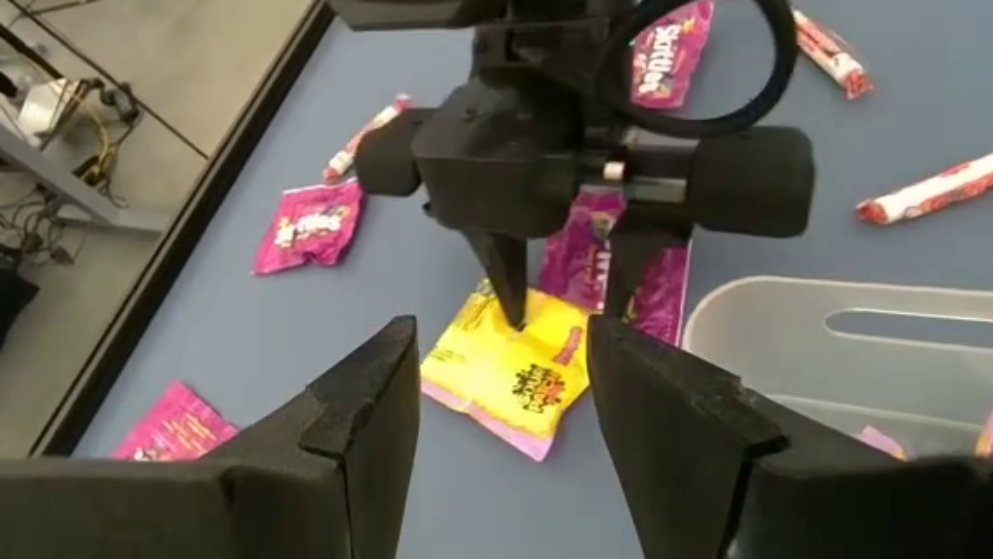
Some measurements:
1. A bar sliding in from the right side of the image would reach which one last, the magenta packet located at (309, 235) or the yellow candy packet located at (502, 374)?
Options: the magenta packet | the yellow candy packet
the magenta packet
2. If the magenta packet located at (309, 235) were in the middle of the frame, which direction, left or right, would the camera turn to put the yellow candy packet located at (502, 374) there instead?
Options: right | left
right
